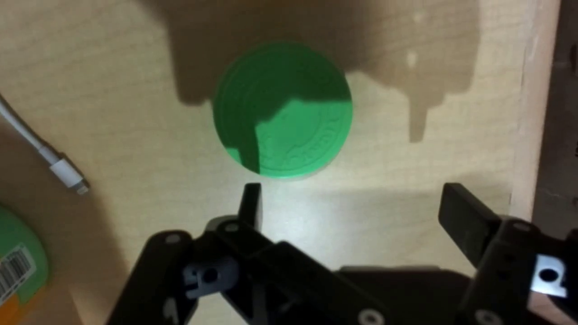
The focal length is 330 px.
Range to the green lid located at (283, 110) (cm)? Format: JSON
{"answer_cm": 16.6}
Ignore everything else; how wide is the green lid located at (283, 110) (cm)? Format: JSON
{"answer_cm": 7.1}
